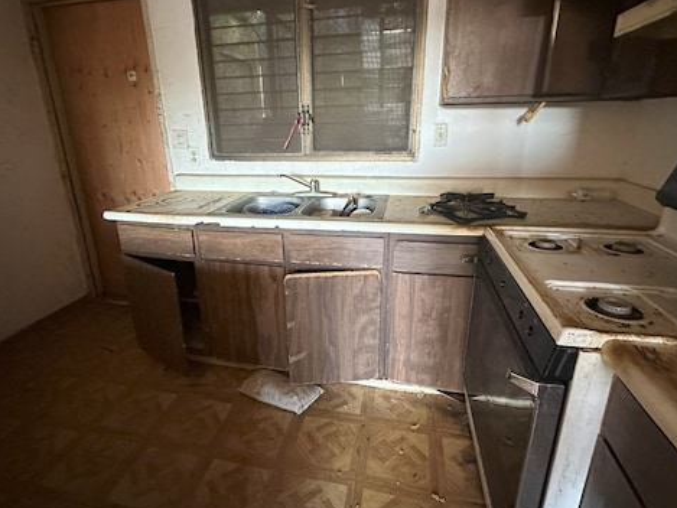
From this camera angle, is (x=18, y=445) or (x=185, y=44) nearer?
(x=18, y=445)

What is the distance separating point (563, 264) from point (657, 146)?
954 millimetres

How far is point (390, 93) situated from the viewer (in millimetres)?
1870

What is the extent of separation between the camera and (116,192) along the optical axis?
2460 millimetres

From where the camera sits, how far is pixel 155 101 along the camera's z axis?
2.15m

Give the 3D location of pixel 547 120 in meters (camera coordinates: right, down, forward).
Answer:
(1.02, -0.66, 1.79)

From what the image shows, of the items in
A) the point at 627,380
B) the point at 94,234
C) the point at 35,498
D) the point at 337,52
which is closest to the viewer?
the point at 627,380

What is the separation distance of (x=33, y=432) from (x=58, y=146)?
5.98 ft

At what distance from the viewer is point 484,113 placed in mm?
1823

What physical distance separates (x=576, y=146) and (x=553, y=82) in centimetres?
54

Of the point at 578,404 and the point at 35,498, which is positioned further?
the point at 35,498

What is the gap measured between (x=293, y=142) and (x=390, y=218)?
2.78 ft

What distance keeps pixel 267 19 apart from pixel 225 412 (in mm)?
2030

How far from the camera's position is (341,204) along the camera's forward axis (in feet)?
6.51

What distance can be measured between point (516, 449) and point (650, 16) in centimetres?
114

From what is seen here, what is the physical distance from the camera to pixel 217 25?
6.35 feet

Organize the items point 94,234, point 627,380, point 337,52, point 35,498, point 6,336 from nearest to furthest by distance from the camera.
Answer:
point 627,380
point 35,498
point 337,52
point 6,336
point 94,234

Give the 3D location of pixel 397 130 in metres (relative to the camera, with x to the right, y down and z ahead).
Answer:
(0.31, -0.68, 1.93)

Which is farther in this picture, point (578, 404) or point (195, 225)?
point (195, 225)

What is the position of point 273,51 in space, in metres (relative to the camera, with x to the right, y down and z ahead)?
(-0.36, -1.12, 1.90)

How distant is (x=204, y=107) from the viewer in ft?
6.79

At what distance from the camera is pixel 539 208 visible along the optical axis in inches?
66.5

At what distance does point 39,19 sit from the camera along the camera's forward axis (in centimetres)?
213
